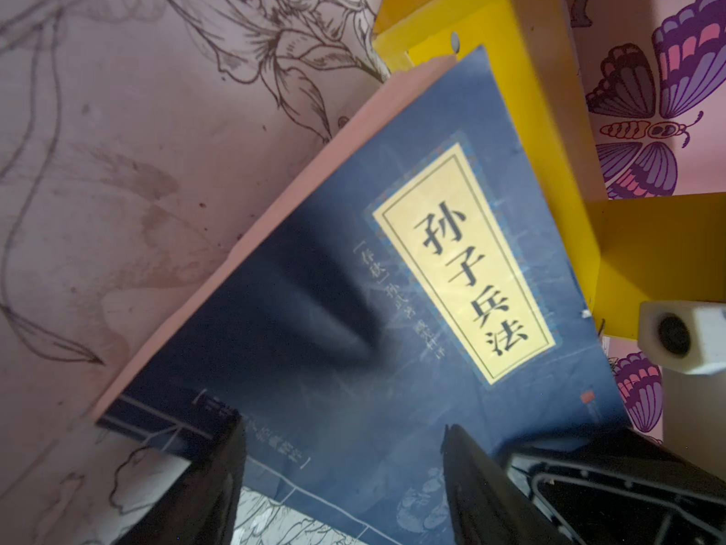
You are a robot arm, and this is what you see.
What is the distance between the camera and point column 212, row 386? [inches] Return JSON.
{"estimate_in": 3.5}

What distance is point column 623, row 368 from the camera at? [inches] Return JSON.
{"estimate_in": 28.2}

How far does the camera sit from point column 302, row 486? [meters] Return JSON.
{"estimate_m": 0.119}

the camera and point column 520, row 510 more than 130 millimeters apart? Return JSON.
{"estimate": false}

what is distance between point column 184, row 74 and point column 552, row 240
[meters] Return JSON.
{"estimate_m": 0.128}

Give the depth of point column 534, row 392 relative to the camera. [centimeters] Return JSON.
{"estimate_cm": 14.7}

